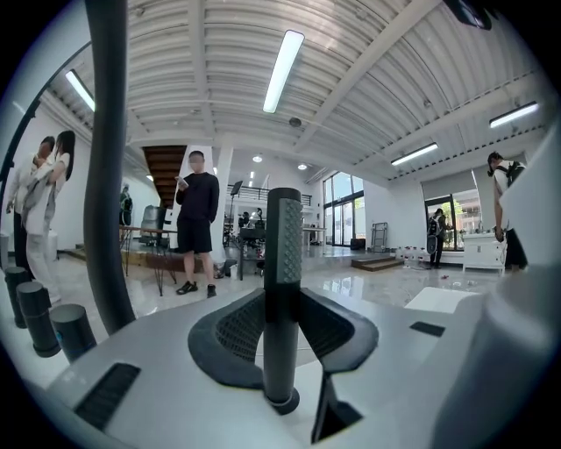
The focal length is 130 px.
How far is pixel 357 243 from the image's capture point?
5134mm

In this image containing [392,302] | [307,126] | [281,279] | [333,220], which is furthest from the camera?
[333,220]

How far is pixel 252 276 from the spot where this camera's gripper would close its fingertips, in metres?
2.38

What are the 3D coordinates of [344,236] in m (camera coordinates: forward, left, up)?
(5.572, -2.790, -0.560)

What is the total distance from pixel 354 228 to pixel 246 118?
5.46m

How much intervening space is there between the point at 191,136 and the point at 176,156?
0.95m

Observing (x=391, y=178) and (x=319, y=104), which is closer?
(x=319, y=104)

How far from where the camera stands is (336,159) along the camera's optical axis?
3.28 metres

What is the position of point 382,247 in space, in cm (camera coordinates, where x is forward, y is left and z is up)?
(413.8, -371.3, -88.1)

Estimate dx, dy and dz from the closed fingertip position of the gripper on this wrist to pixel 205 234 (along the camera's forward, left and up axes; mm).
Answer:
(1256, 860, -68)

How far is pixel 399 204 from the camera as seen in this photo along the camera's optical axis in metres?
3.77

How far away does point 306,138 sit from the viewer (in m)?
2.45

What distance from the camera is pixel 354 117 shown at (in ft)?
6.12

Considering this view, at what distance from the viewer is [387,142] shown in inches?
89.55

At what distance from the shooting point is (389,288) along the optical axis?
1587 millimetres

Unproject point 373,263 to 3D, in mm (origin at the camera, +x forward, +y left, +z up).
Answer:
(3032, -2456, -1059)

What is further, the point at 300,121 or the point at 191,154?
the point at 300,121

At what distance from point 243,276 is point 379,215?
17.095 feet

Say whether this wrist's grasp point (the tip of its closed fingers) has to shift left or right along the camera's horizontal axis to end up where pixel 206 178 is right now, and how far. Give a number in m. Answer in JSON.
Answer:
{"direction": "left", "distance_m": 0.898}

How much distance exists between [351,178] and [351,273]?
177.90 inches

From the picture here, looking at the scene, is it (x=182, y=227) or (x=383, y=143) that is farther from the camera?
(x=383, y=143)

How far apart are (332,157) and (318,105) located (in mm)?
1672

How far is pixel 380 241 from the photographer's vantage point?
14.210 feet

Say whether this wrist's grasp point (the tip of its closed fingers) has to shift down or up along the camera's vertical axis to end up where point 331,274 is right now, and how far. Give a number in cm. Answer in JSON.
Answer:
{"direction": "down", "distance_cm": 100.4}

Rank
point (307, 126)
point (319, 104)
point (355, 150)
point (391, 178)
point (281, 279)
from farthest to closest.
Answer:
point (391, 178) → point (355, 150) → point (307, 126) → point (319, 104) → point (281, 279)

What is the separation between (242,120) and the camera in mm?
2167

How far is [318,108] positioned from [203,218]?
2512 millimetres
